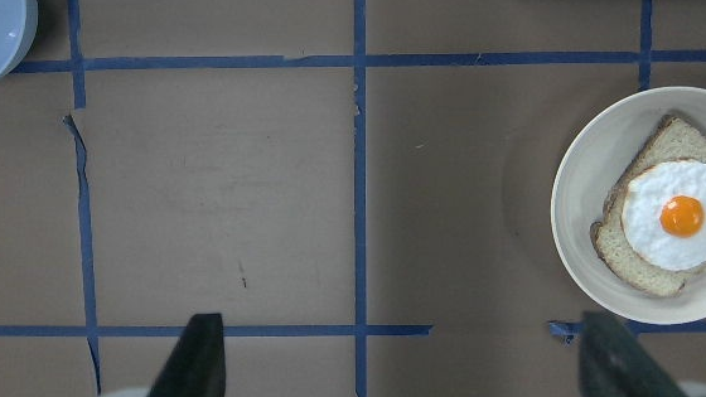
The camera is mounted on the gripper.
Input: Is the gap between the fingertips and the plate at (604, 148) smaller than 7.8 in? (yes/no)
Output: no
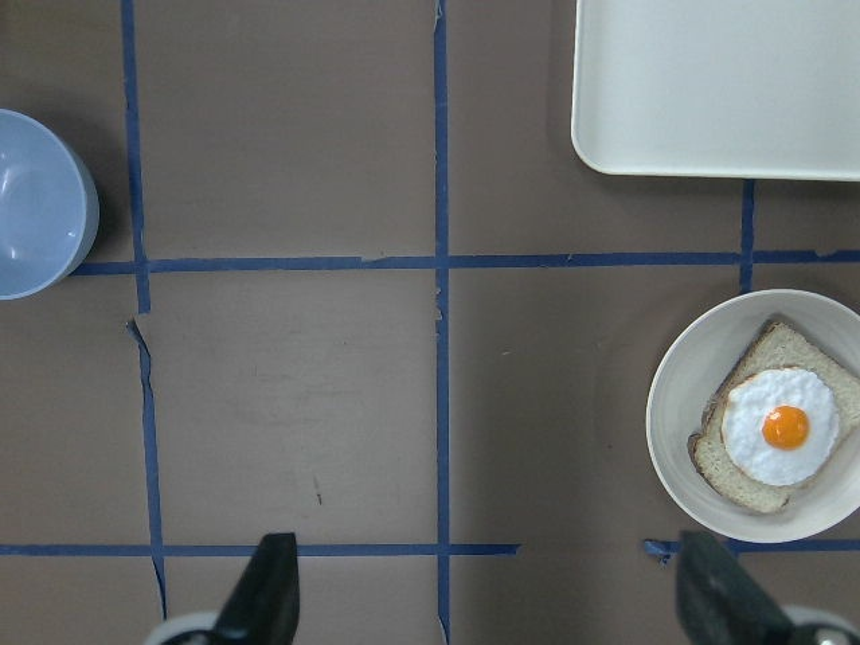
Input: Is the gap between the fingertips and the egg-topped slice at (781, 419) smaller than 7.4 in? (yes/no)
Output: no
